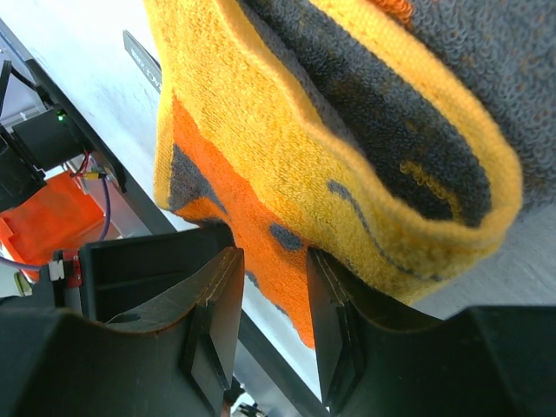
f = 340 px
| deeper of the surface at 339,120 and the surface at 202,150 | The surface at 202,150. |
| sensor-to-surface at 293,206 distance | 0.123 meters. |
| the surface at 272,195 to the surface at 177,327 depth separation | 0.066 meters. |
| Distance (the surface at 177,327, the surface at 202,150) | 0.100 meters. |
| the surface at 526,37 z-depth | 0.059 meters. |
